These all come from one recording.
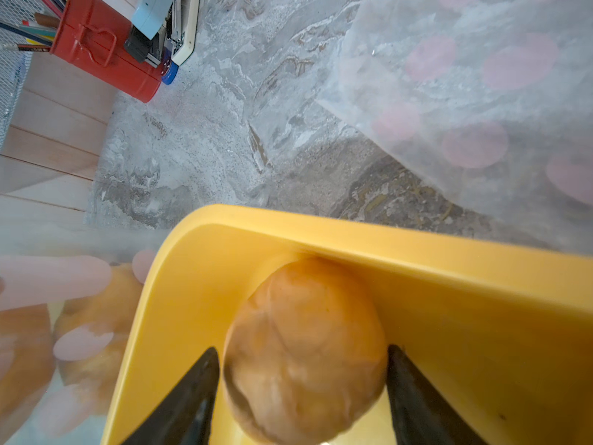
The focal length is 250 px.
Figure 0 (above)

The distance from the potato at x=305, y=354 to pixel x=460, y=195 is 0.094 meters.
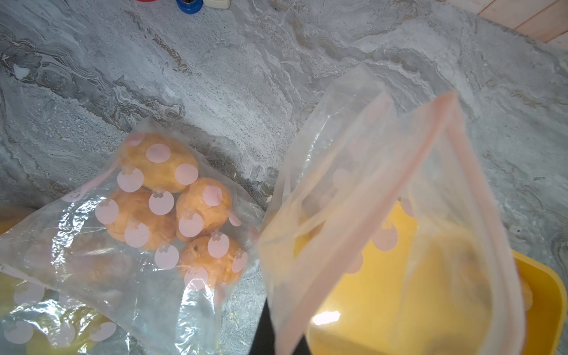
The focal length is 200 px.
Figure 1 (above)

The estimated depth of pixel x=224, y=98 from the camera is 0.294 meters.
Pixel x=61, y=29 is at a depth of 0.277 meters.
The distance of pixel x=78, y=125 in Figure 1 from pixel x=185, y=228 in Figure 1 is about 0.225 meters.
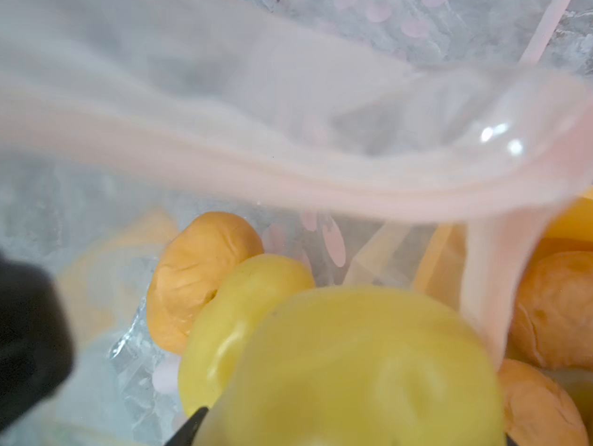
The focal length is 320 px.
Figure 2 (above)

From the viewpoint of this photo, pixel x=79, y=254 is 0.363 meters away.
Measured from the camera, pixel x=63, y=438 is 0.302 meters away.
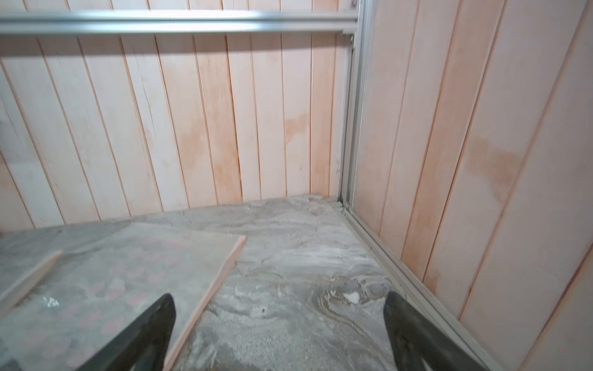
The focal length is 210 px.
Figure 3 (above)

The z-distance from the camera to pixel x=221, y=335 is 0.254 meters.
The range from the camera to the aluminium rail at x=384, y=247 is 0.444 meters.
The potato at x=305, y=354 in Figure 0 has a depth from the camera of 0.077 meters.
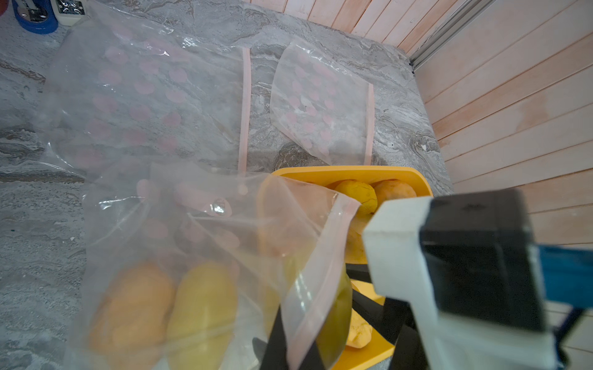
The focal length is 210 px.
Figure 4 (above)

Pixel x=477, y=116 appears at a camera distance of 0.558 meters.
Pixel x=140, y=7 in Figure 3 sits 0.379 meters from the camera.
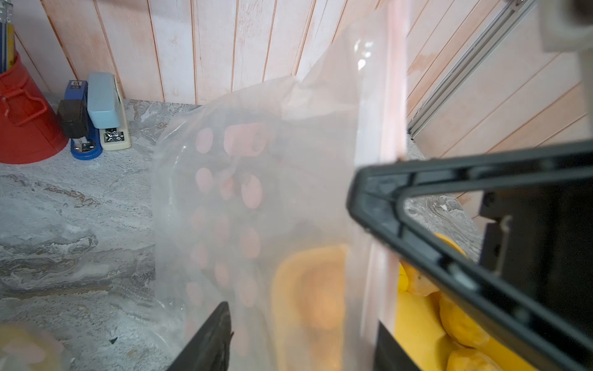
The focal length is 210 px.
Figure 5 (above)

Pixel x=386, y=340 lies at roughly 0.067 meters from the camera.
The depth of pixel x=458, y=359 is 0.287 meters.
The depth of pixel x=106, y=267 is 0.257 meters.
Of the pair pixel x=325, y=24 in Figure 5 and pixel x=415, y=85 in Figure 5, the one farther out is pixel x=415, y=85 in Figure 5.
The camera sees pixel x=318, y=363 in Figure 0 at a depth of 0.076 meters.
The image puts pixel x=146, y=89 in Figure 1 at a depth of 0.286 meters.
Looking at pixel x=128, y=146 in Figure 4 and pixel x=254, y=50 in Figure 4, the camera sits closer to pixel x=128, y=146 in Figure 4.
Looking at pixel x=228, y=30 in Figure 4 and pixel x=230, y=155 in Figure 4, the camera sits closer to pixel x=230, y=155 in Figure 4.
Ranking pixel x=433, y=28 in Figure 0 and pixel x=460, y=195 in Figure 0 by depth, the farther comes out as pixel x=433, y=28 in Figure 0.
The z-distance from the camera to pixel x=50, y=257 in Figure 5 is 0.247 meters.
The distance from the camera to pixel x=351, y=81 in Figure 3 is 0.495 meters.
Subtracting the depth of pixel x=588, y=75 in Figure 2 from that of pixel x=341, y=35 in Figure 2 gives 0.099 meters.
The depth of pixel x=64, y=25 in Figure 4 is 0.279 meters.
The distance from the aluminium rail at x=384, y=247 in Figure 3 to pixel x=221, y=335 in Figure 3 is 0.332 meters.
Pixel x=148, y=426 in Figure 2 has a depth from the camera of 0.276 meters.
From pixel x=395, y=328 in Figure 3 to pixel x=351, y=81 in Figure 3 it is 0.496 meters.
